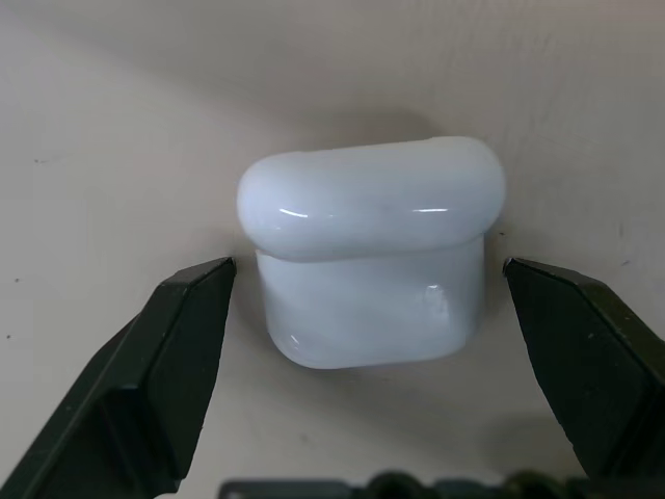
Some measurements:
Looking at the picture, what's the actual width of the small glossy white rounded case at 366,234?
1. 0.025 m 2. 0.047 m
2. 0.047 m
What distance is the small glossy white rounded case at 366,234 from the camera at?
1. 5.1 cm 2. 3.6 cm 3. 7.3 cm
3. 7.3 cm
